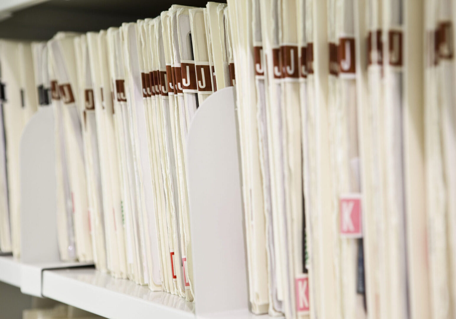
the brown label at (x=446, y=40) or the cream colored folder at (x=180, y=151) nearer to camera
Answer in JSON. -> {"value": "brown label"}
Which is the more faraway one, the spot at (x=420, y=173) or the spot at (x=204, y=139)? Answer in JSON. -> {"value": "spot at (x=204, y=139)"}
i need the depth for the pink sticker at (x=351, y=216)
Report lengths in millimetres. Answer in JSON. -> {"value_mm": 494}
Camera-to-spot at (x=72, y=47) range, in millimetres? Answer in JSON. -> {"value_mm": 755}
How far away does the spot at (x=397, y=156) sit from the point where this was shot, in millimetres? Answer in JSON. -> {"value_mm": 477}
